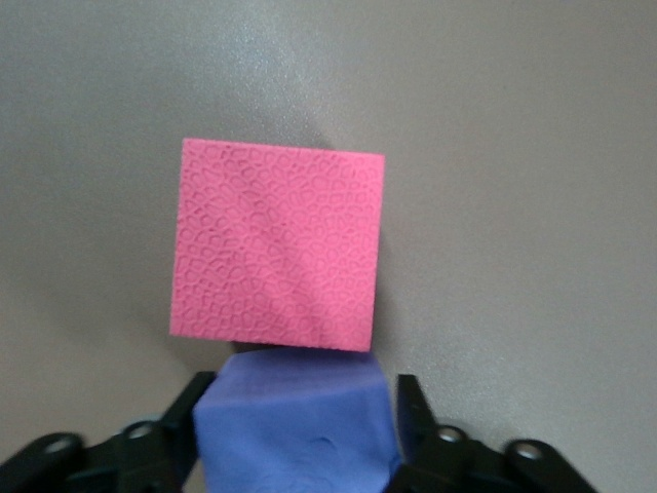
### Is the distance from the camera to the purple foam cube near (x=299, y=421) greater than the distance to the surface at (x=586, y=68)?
no

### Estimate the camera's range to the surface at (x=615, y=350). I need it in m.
approximately 0.182 m

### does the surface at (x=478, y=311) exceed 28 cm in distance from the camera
no

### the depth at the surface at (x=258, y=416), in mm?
approximately 112 mm

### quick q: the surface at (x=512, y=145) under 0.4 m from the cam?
yes

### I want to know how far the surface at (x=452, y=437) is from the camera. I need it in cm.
approximately 10.8 cm

